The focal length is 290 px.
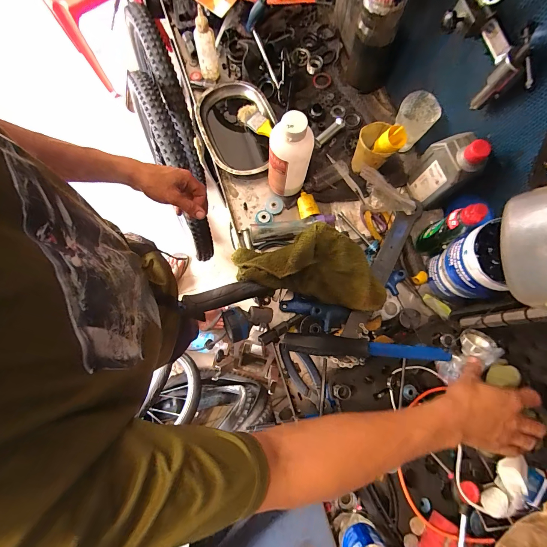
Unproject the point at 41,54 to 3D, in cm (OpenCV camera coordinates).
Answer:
(-114.9, -108.7, 144.0)

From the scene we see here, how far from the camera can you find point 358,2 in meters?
0.547

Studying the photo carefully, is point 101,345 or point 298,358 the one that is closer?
point 101,345

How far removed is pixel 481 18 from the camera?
38.8 cm

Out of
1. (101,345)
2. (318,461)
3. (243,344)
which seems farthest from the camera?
(243,344)

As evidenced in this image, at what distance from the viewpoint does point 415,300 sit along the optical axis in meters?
0.583

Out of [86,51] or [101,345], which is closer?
[101,345]

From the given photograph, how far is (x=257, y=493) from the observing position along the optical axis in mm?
270

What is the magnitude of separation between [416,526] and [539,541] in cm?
14.8

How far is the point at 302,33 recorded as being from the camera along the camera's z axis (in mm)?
673

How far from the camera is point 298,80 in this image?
0.651 meters

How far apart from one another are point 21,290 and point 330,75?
71.4cm

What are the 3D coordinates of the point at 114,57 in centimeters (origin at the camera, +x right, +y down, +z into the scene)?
(-77.8, -105.9, 142.2)

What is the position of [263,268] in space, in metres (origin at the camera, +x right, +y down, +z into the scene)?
(-0.017, -0.010, 0.513)

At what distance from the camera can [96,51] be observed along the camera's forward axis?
1.402 meters

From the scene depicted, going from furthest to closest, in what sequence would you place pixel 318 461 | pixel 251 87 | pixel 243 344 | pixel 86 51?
pixel 86 51
pixel 243 344
pixel 251 87
pixel 318 461

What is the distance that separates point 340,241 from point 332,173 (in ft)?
0.624

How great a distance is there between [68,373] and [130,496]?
0.096m

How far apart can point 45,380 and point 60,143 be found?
0.371 m

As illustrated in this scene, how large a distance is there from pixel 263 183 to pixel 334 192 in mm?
150

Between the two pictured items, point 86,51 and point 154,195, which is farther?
point 86,51

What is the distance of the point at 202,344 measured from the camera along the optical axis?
126.5 cm

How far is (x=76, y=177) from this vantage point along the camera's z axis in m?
0.430
